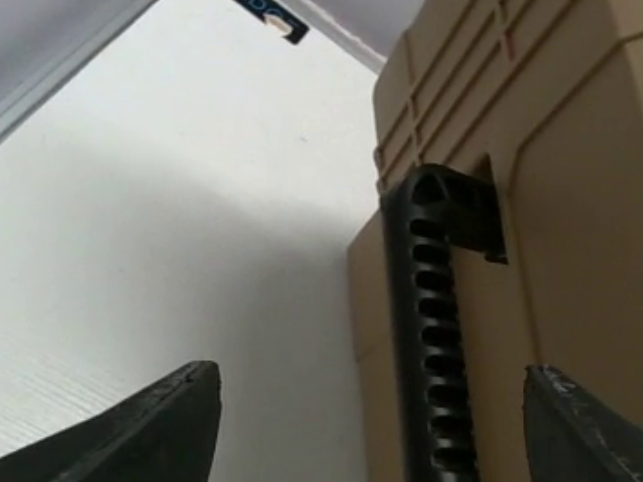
What's the camera depth reading for pixel x=33, y=106? Reply in plain English. From where the picture was taken, pixel x=33, y=106 is about 56.2 cm away.
Using depth, how far is pixel x=4, y=149 from pixel x=33, y=106? Reply in plain English. Pixel x=4, y=149 and pixel x=33, y=106 sit about 4.6 cm from each other.
Between pixel x=602, y=385 and pixel x=4, y=149, how much farther out is the latter? Reply in plain English. From the viewpoint, pixel x=4, y=149 is farther than pixel x=602, y=385 by approximately 33.7 cm.
Say the depth of pixel x=187, y=278. Reply in plain English. By my estimate, pixel x=187, y=278 is 54.3 cm from the camera.
Estimate depth: pixel x=553, y=2. Reply in plain English. The distance from the camera to pixel x=553, y=2 is 24.6 cm.
Next, the distance between pixel x=602, y=385 and pixel x=66, y=412. Reply in plain English. From pixel x=602, y=385 to pixel x=66, y=412 it is 37.0 cm.
